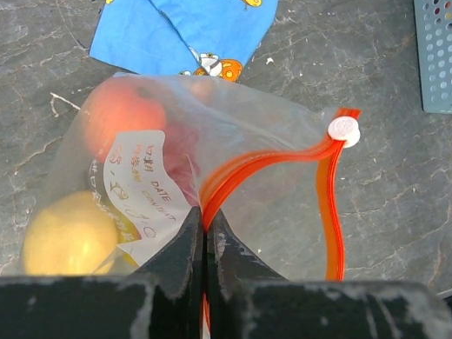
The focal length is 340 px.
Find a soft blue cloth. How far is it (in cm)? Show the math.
Pixel: (197, 5)
Opposite edges: (99, 20), (273, 20)
Apparent span = 273 - 99 = 174 px
Actual span: about 19.9 cm
Depth = focal length * actual span / apparent span = 340 * 19.9 / 174 = 38.9 cm
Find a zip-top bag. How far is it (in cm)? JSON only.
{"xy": [275, 196], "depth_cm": 41.1}
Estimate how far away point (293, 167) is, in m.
0.421
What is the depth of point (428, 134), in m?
0.494
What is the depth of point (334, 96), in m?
0.447
